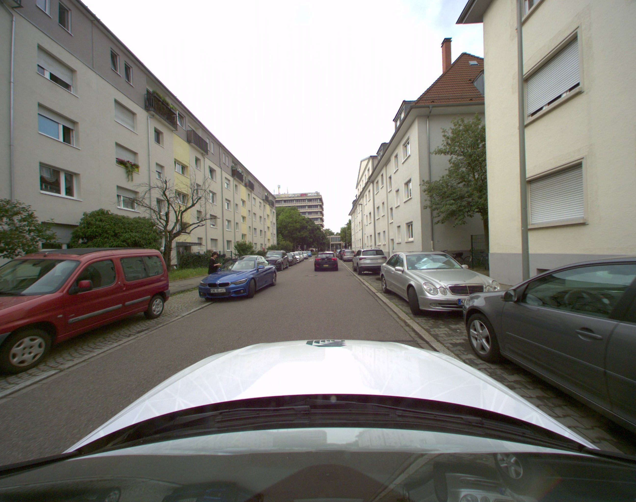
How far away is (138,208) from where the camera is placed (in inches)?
659

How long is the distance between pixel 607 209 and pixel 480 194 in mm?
6878

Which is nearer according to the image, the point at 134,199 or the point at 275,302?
the point at 275,302

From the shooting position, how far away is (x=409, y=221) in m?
17.9

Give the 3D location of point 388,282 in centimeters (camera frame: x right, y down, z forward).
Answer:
(215, 105, 780)

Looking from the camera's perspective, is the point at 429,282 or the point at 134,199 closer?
the point at 429,282

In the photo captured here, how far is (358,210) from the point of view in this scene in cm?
4449

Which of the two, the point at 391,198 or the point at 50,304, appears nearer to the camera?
the point at 50,304

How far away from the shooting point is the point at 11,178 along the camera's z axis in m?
10.0

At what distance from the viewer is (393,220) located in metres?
22.0

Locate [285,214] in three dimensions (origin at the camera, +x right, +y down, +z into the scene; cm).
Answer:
(-1211, -1145, 7743)

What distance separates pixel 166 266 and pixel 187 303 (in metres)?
1.75

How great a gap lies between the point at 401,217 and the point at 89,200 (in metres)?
20.6

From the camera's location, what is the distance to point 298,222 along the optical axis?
250ft

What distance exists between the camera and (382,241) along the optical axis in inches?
1049

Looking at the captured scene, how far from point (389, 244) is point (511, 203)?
16.5 metres

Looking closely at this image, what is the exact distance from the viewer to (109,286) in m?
4.68

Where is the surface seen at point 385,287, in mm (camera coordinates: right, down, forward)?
(2198, 1295, 8297)

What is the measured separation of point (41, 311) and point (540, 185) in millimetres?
11502

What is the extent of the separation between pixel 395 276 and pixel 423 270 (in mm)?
1099

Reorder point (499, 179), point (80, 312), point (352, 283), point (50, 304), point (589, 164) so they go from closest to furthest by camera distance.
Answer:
point (50, 304) → point (80, 312) → point (589, 164) → point (499, 179) → point (352, 283)

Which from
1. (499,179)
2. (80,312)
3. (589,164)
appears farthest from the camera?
(499,179)

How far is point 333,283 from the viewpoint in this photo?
35.6ft
